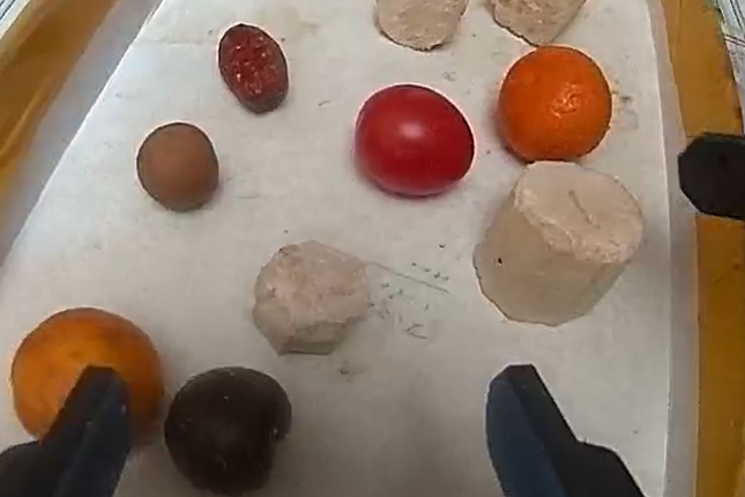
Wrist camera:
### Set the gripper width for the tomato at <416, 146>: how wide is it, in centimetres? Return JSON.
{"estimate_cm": 3}

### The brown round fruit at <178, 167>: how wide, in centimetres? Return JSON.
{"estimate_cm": 2}

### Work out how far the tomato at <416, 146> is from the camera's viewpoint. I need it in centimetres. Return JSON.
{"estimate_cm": 18}

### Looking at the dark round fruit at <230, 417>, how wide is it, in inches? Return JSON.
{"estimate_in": 1}

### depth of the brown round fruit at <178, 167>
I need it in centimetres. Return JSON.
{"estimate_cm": 17}

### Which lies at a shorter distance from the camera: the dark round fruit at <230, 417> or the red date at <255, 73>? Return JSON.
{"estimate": "dark round fruit"}

